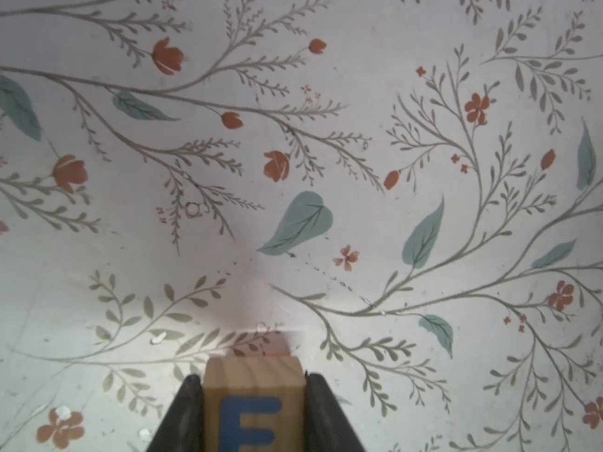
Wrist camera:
Q: Not the pixel distance, the real one: how far is the letter cube near (254,420) from the table near (367,83)? (Unit: m) Digits only.
A: 0.123
Q: i need the depth for point (487,153)
(Unit: m) Digits only.
A: 0.159
Q: How far away from the viewer does the table near (367,83) sit? (Unit: m) Digits only.
A: 0.134
Q: Estimate the camera's range to the letter cube near (254,420). (Unit: m) Digits only.
A: 0.087
Q: distance from point (510,283) to point (487,153)? (Unit: m) Digits only.
A: 0.063
